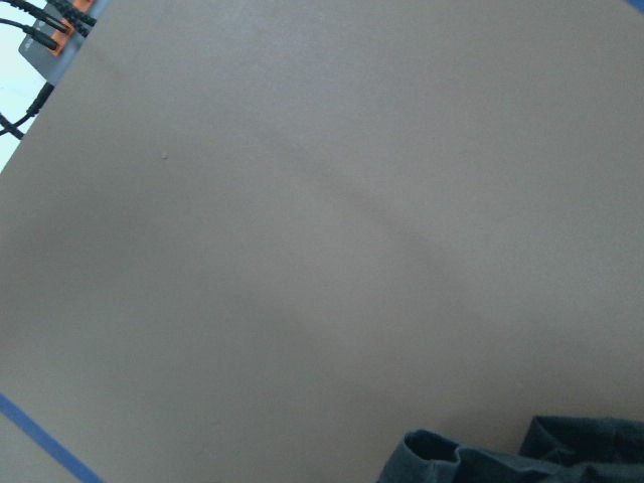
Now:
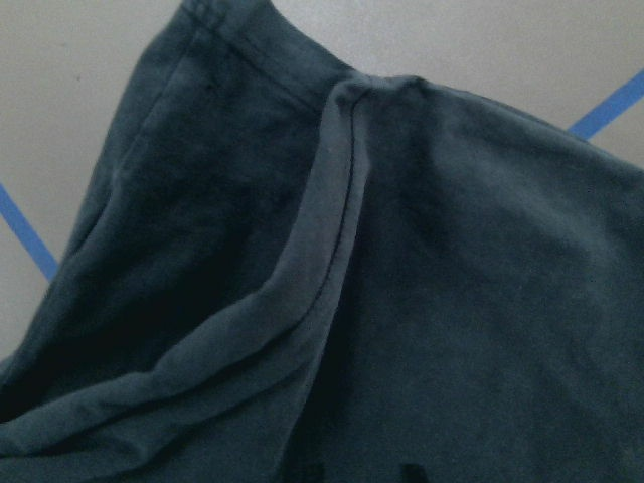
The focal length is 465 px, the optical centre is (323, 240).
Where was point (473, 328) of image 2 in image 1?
out of view
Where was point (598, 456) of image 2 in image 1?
out of view
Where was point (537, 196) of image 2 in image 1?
out of view
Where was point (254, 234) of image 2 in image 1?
out of view
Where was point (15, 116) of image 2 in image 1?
out of view
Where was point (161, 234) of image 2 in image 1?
out of view
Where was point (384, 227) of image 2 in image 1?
out of view
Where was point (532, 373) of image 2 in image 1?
out of view
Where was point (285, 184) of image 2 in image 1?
out of view
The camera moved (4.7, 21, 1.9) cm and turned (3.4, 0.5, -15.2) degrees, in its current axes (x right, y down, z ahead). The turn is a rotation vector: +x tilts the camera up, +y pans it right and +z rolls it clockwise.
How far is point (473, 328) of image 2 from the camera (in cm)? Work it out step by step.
Same point in image 1: out of view, so can't triangulate
Depth ≈ 20.4 cm
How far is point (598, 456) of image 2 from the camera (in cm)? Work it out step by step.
Same point in image 1: out of view, so can't triangulate
Depth ≈ 19.5 cm
